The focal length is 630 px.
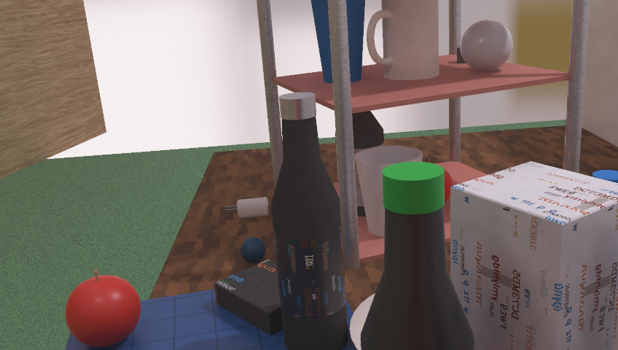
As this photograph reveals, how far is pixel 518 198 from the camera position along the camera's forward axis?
0.324m

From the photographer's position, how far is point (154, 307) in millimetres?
668

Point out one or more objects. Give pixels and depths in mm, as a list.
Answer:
- ball (486, 45): 792 mm
- bottle (307, 235): 523 mm
- mug (407, 39): 795 mm

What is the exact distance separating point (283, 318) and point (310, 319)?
0.031 m

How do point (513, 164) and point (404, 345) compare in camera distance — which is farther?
point (513, 164)

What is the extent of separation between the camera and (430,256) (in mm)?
305

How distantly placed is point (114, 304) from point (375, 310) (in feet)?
1.100

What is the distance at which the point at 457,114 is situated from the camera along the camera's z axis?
3.385 ft

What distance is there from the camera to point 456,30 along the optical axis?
0.990 meters

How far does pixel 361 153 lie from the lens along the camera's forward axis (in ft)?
2.627

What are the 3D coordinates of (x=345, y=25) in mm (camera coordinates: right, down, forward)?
(38, -152, 639)

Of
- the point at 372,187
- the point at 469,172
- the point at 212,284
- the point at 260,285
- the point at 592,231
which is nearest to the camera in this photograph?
the point at 592,231

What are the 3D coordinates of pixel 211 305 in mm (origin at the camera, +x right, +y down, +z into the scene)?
(-103, 138, 663)

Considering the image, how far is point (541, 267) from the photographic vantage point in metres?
0.306

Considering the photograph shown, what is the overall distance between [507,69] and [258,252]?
40.9 centimetres

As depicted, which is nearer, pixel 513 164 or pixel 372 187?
pixel 372 187

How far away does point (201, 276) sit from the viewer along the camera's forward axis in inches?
28.73

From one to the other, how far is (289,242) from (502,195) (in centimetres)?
23.6
